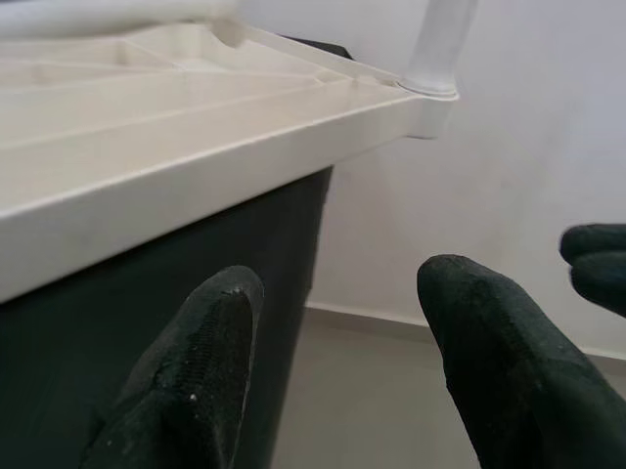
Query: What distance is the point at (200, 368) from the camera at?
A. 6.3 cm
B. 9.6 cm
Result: A
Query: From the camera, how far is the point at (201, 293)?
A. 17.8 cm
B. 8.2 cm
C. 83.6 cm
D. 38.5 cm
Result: B
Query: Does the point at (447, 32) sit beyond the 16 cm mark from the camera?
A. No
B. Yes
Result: B
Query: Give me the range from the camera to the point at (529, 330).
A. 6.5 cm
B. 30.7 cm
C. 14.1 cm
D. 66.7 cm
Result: A
